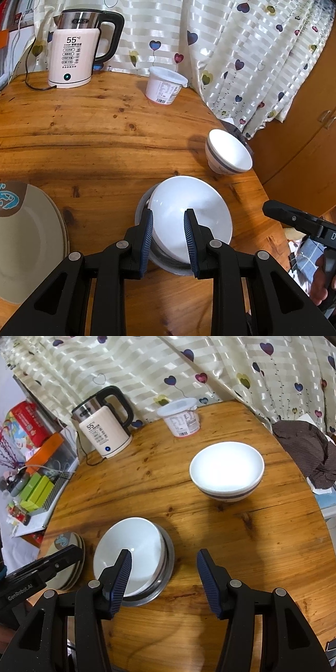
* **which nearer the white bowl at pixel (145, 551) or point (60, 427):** white bowl at pixel (145, 551)
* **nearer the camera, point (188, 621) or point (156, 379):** point (188, 621)
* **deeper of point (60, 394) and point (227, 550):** point (60, 394)
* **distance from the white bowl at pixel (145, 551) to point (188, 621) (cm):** 11.7
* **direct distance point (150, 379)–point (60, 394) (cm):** 40.8
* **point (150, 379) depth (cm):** 49.7
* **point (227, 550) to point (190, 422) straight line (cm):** 33.6
